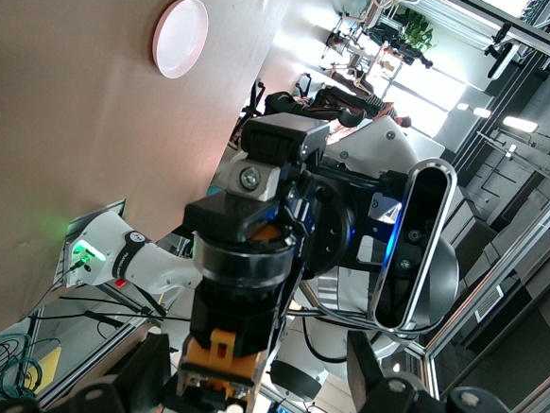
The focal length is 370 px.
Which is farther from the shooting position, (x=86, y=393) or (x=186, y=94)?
(x=186, y=94)

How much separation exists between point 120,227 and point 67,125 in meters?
0.330

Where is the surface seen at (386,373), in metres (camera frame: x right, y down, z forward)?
(0.037, 0.055, 0.120)

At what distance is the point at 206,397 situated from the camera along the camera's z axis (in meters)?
0.129

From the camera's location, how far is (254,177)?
14.0 cm

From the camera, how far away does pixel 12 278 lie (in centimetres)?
79.1

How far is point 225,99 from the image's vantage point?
129.6 centimetres

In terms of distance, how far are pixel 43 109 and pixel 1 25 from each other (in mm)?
155

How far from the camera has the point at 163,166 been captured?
1139mm

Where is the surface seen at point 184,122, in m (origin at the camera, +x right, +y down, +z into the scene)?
(-0.274, -0.255, 1.116)

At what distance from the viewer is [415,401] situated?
0.104m

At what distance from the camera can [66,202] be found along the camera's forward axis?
0.817 m

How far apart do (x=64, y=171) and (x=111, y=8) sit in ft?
1.098

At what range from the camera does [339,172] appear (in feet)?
0.658

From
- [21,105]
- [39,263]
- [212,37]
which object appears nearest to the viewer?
[21,105]

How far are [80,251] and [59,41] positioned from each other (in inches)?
20.31

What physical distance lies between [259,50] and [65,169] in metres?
0.844

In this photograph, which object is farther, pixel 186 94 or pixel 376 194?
pixel 186 94

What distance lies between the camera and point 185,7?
81.0cm

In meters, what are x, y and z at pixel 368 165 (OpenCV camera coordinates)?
(0.065, -0.028, 0.253)

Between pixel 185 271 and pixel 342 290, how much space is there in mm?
688

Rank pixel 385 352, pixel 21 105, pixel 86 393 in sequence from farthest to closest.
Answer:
pixel 21 105, pixel 385 352, pixel 86 393
